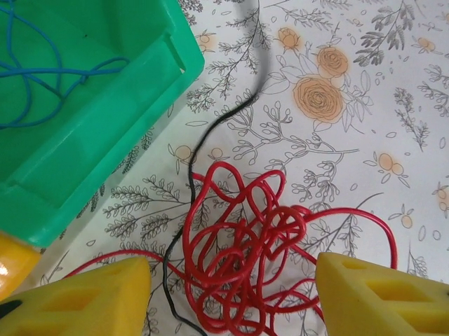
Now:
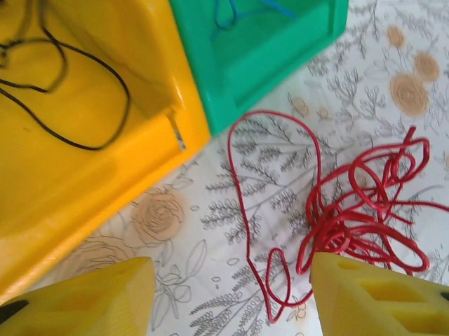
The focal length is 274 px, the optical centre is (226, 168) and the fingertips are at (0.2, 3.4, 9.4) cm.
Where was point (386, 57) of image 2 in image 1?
[282, 64]
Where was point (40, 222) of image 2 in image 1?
out of view
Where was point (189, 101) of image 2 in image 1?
out of view
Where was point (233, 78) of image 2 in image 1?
[33, 177]
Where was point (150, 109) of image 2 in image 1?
out of view
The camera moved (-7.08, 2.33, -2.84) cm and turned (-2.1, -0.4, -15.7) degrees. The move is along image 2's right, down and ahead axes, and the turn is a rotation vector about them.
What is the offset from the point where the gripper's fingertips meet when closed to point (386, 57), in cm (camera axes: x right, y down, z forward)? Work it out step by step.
Match in image 1: (282, 64)
Lens distortion: small
With the camera's turn undone = (282, 64) rotated by (2.1, 0.4, 15.7) degrees = (313, 72)
Parallax in x = 313 - 386 = -73 px
Pixels from centre = 313 - 226 = 87 px
Depth = (focal length * move right - pixels from centre * move ahead) / parallax = (274 * (-7.08) - 87 * (-2.84)) / (-73) = (-1939.92 - (-247.08)) / (-73) = -1692.84 / (-73) = 23.2 cm
Right of the camera ≈ 13.7 cm
Down from the camera ≈ -9.6 cm
Offset = (right, down, depth) - fingertips = (13.7, -9.6, 23.2) - (0.2, 3.4, 9.4) = (13.5, -13.0, 13.8) cm
Between the fingers? no
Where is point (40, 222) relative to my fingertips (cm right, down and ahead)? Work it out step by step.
Match in image 1: out of view, so can't triangulate
Estimated depth ≈ 9.6 cm
Right of the camera = (x - centre x) * depth / focal length = (40 - 226) * 9.6 / 274 = -6.5 cm
Down from the camera = (y - centre y) * depth / focal length = (222 - 168) * 9.6 / 274 = 1.9 cm
Offset = (right, down, depth) - fingertips = (-6.5, 1.9, 9.6) - (0.2, 3.4, 9.4) = (-6.7, -1.5, 0.2) cm
Between the fingers? no
